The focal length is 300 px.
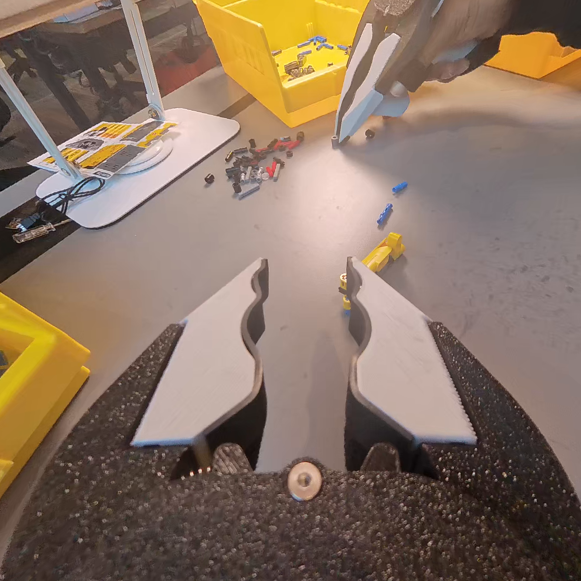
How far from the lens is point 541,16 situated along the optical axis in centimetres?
23.7

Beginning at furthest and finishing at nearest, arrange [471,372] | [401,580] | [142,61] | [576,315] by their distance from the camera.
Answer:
[142,61], [576,315], [471,372], [401,580]

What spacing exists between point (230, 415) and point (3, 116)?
2185mm

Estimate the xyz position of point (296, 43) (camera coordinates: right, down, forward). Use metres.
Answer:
(0.014, -0.442, 0.539)

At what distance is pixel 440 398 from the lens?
6.8 cm

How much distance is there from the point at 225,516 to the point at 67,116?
3203 mm

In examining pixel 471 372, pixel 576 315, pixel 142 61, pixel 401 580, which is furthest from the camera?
pixel 142 61

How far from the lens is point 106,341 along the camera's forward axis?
23.3 cm

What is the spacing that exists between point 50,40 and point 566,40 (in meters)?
2.085

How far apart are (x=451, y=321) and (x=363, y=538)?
0.557ft

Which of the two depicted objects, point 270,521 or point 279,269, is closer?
point 270,521

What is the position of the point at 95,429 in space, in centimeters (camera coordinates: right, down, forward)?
(-4.1, 3.0, 6.7)

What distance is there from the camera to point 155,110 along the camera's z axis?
413 millimetres

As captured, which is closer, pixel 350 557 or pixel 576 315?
pixel 350 557

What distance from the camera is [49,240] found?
0.326 m

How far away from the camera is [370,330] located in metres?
0.094

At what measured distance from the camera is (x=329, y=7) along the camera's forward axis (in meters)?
0.482

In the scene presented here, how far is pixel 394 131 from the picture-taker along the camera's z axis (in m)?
0.326

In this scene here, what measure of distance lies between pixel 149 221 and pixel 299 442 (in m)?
0.260

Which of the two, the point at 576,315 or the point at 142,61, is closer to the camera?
the point at 576,315

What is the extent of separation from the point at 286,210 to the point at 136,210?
0.542 feet

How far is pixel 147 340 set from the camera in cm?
22.6

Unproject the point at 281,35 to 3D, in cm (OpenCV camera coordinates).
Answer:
(-1.2, -44.1, 52.2)
